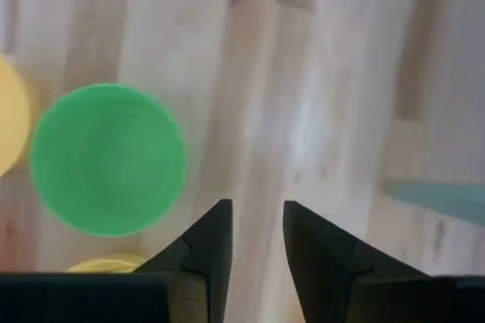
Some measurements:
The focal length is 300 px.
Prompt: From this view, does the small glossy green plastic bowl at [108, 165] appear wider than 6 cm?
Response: yep

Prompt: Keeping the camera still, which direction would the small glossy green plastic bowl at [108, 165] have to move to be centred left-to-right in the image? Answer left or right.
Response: right

